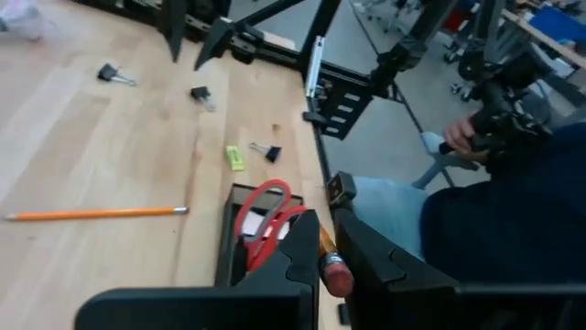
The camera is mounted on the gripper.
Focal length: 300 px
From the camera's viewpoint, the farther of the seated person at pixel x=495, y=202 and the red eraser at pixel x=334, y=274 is the seated person.
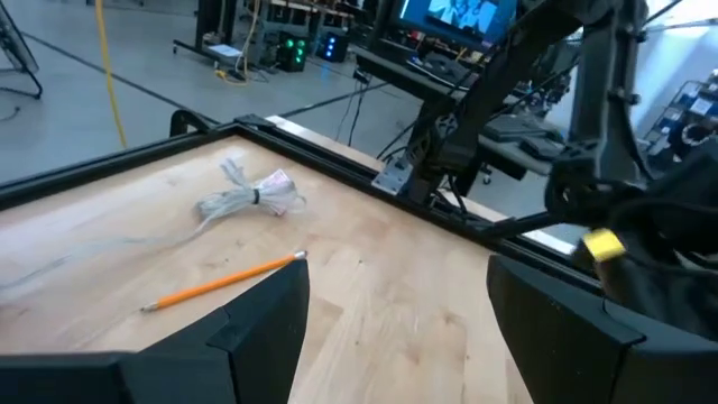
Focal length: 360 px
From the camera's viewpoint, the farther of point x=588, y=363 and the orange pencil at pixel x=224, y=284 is the orange pencil at pixel x=224, y=284.
